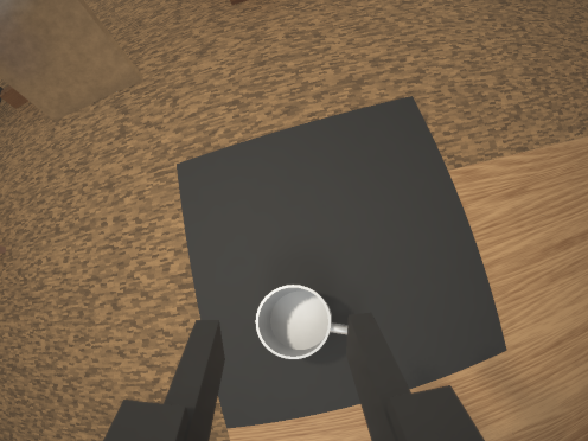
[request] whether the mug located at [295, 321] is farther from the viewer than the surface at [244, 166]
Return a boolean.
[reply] False
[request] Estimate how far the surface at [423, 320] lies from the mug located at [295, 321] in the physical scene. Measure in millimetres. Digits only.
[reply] 174
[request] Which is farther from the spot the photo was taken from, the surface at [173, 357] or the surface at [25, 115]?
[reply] surface at [25, 115]
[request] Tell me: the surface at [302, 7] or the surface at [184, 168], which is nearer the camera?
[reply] surface at [184, 168]
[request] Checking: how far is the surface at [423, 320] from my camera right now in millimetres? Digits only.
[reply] 418
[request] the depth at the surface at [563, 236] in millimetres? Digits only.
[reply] 416
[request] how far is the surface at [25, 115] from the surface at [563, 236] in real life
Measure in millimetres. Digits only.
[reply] 3004
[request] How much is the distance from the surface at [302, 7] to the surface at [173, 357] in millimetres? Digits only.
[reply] 2012
